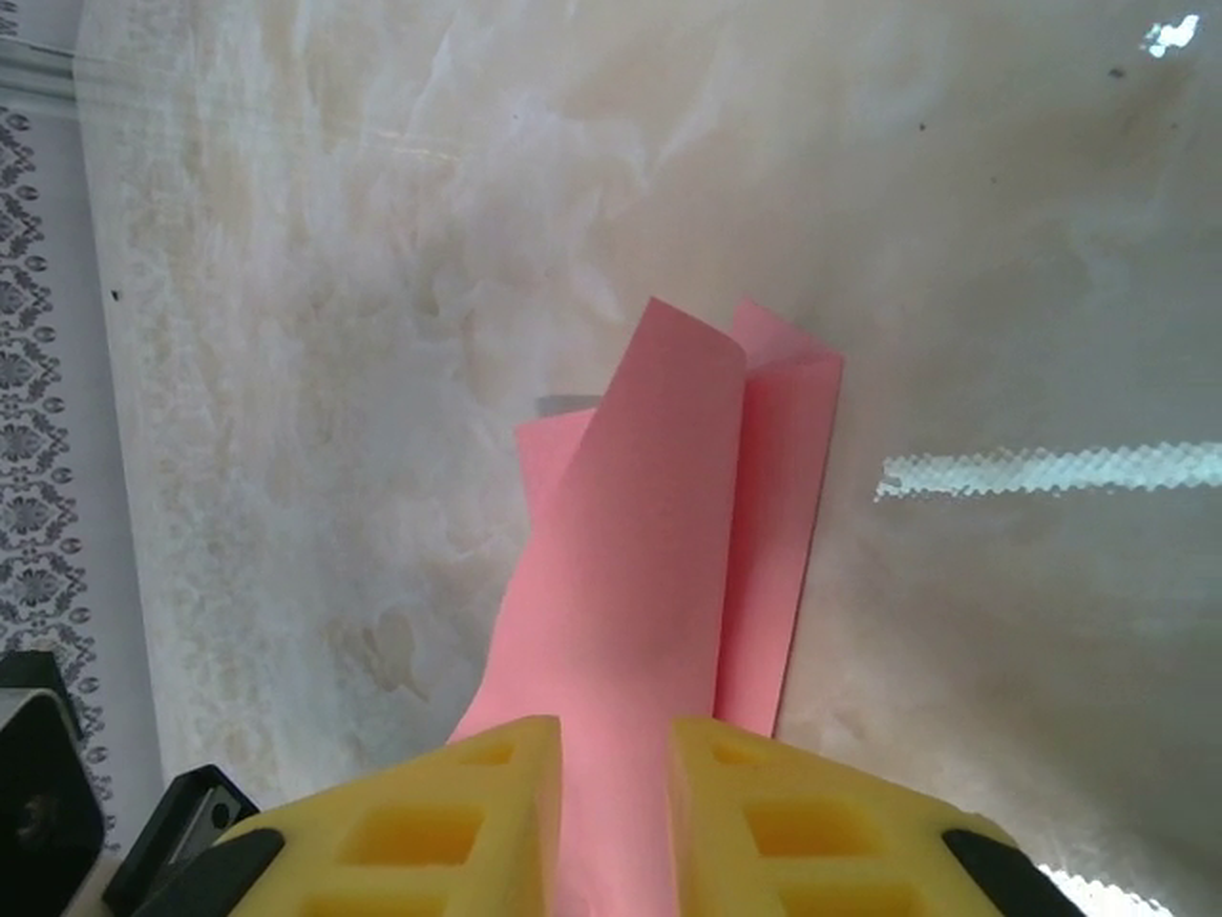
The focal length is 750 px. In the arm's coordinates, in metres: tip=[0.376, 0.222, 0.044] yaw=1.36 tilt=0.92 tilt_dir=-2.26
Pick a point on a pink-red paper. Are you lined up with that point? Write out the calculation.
Pink-red paper: pixel (652, 600)
Where the gripper would land if lowered straight down: (788, 683)
Gap right in the image ≈ -0.023 m
Gap up in the image ≈ 0.009 m
Image right, in the arm's axes = (cos(yaw), sin(yaw)) = (cos(1.36), sin(1.36)) = (0.209, 0.978)
Image up, in the arm's axes = (-sin(yaw), cos(yaw)) = (-0.978, 0.209)
Move = gap right × image right + gap up × image up = -0.023 × (0.209, 0.978) + 0.009 × (-0.978, 0.209) = (-0.014, -0.021) m
New position = tip + move = (0.376, 0.222) + (-0.014, -0.021) = (0.362, 0.201) m
Distance to move = √((-0.014)² + (-0.021)²) = 0.025 m
Lined up (within 0.02 m)? 0.025 ≥ 0.02, so no
